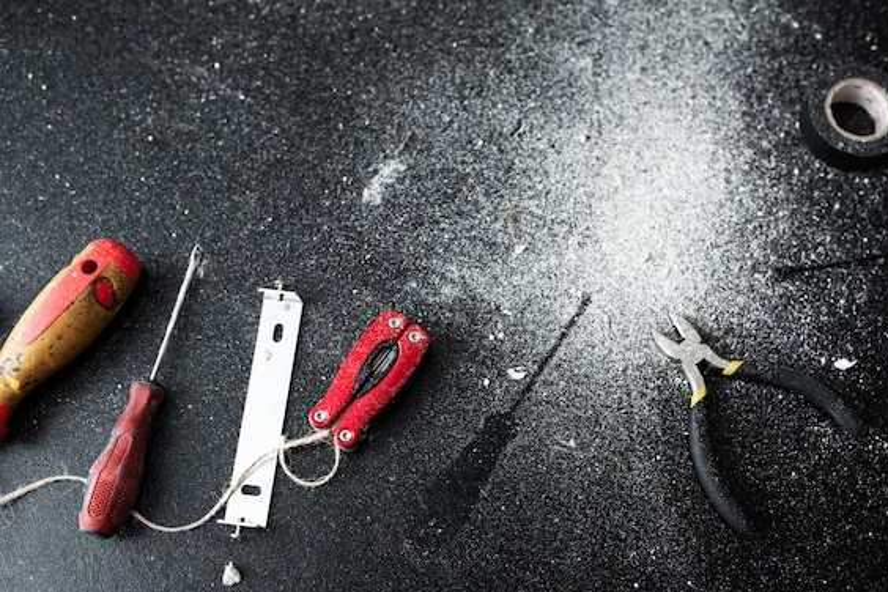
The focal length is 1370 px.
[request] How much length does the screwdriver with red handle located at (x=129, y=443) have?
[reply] 14.6 cm
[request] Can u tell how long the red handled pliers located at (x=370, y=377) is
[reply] 6.8 cm
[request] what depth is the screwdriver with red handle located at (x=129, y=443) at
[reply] 66.6 cm
